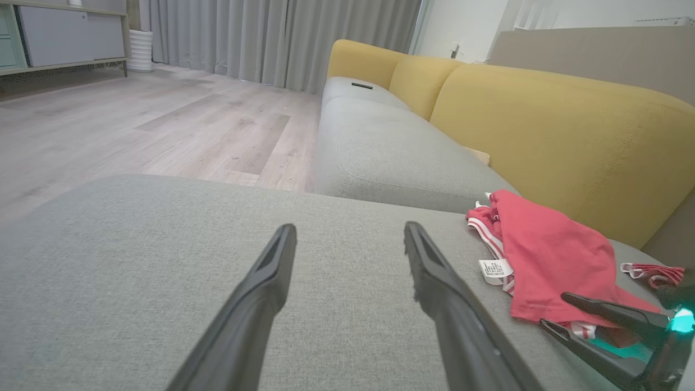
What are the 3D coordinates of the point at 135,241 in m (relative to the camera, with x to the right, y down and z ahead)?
(-0.214, 0.047, 0.270)

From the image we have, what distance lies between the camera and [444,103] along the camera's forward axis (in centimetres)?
149.8

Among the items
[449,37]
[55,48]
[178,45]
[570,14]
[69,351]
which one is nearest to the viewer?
[69,351]

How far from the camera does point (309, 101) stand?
3079 millimetres

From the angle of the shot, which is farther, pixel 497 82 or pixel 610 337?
pixel 497 82

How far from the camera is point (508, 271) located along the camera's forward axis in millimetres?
303

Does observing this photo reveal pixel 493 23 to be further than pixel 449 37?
No

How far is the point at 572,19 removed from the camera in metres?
1.442

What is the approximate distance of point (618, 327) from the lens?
0.800 ft

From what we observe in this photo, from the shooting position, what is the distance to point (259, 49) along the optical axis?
3.311m

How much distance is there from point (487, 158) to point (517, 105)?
0.200 m

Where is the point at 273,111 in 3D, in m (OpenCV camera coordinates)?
(-0.631, -0.717, 2.376)

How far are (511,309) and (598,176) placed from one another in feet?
1.938

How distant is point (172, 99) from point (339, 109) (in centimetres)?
157.1

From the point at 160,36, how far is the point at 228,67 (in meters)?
0.806

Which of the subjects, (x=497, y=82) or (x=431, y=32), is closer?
(x=497, y=82)

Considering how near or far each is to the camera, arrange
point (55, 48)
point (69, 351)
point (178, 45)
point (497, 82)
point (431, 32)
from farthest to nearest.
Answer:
point (178, 45), point (431, 32), point (55, 48), point (497, 82), point (69, 351)

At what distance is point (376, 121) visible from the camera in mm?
1045

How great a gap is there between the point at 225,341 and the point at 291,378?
15.6 centimetres

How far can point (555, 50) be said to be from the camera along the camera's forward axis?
1216 millimetres

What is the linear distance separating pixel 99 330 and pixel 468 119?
1344mm

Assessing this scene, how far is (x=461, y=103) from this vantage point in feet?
4.310

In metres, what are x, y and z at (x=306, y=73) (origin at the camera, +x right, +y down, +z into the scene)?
(-0.511, -1.526, 3.500)
